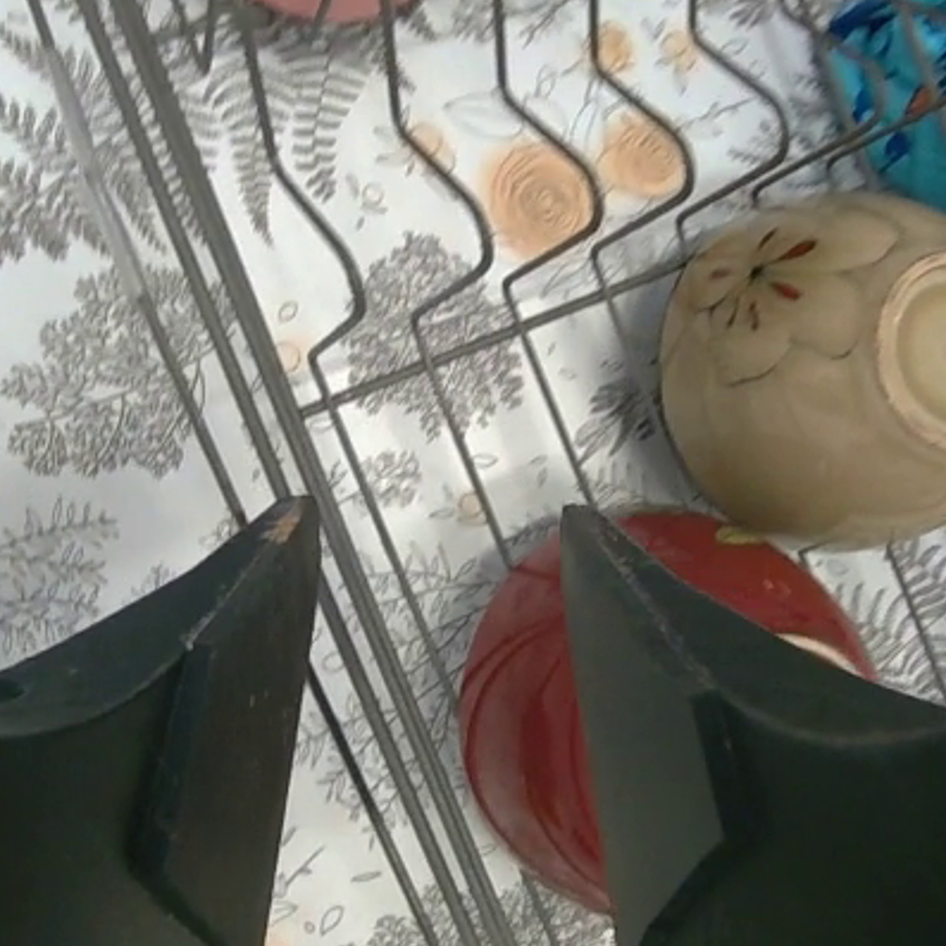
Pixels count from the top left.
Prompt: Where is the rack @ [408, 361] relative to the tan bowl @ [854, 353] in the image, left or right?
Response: left

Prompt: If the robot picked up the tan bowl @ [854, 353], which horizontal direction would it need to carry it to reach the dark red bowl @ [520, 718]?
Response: left

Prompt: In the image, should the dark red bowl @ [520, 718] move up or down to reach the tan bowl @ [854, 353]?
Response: up

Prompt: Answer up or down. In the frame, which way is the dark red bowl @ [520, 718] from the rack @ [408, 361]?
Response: down

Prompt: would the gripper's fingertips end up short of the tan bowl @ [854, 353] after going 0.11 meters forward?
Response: no

